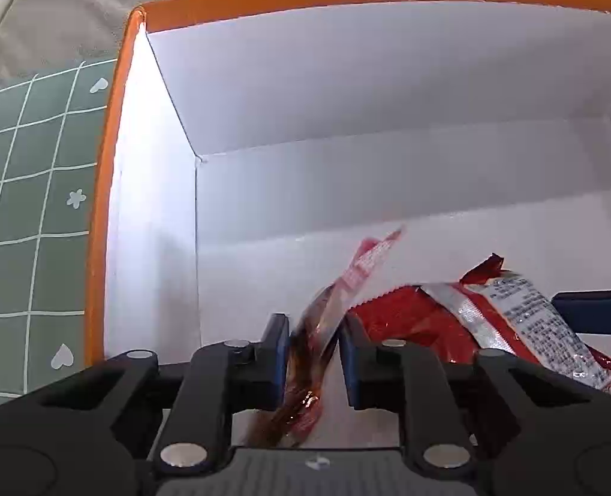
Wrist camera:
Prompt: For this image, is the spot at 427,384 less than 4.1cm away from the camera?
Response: no

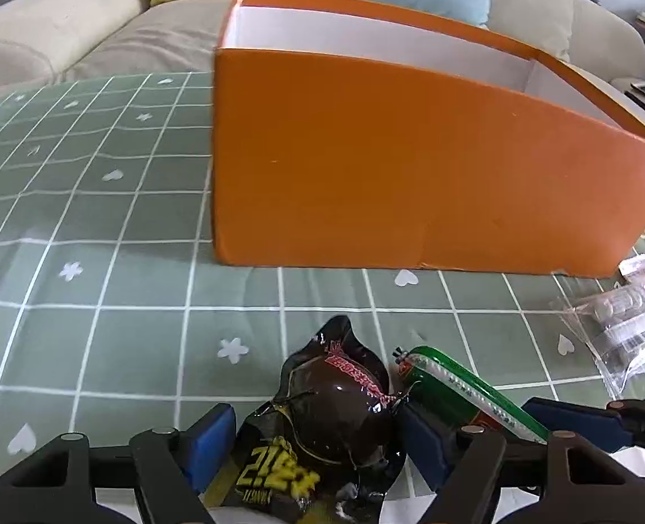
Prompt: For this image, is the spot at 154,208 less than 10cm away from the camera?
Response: no

